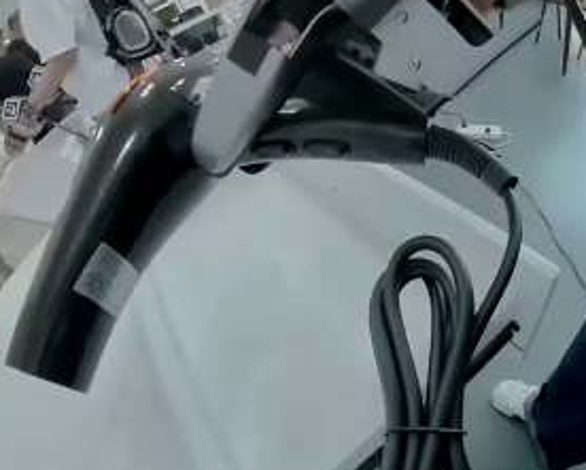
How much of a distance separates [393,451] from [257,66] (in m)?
0.173

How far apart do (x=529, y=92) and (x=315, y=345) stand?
7.367 ft

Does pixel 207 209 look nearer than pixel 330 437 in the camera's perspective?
No

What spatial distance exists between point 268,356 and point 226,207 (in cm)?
30.9

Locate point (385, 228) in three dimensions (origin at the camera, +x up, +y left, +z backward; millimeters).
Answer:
(10, -102, -364)

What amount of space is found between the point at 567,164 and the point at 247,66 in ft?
5.527

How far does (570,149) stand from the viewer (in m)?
1.263

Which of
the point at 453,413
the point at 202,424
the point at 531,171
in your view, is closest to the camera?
the point at 453,413

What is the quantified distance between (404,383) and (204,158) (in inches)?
6.13

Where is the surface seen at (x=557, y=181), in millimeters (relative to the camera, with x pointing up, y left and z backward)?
(322, -1137, -1158)

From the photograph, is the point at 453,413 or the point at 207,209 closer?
the point at 453,413

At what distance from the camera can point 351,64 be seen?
0.562 feet

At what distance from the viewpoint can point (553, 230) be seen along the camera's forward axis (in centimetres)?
100.2

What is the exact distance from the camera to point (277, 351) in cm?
34.6

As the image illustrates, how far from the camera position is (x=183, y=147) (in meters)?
0.195

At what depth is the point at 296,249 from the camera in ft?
1.446

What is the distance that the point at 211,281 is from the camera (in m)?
0.471

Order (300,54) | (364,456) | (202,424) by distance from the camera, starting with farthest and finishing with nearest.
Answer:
(202,424)
(364,456)
(300,54)

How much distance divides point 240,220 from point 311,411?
332mm

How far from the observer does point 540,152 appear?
131.6 centimetres

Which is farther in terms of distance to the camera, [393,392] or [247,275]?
[247,275]

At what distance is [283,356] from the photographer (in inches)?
13.36

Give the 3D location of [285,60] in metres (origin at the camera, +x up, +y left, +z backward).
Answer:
(0.080, 0.007, -0.154)
